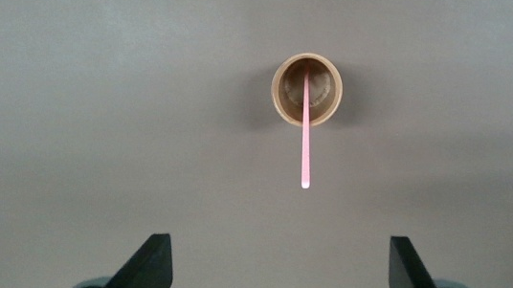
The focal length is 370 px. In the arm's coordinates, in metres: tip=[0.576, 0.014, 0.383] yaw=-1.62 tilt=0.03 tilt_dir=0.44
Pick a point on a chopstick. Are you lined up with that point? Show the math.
Chopstick: pixel (306, 151)
Going straight down, the gripper lands at: (302, 127)
Gap right in the picture ≈ 0.007 m
Gap up in the picture ≈ -0.004 m
Picture right, in the arm's axes = (cos(yaw), sin(yaw)) = (cos(-1.62), sin(-1.62)) = (-0.049, -0.999)
Picture up, in the arm's axes = (-sin(yaw), cos(yaw)) = (0.999, -0.049)
Move = gap right · picture right + gap up · picture up = 0.007 · (-0.049, -0.999) + (-0.004) · (0.999, -0.049) = (-0.004, -0.007) m
Goal = tip + move = (0.576, 0.014) + (-0.004, -0.007) = (0.572, 0.007) m
Distance to move = √((-0.004)² + (-0.007)²) = 0.008 m
Lined up (within 0.02 m)? 0.008 < 0.02, so yes
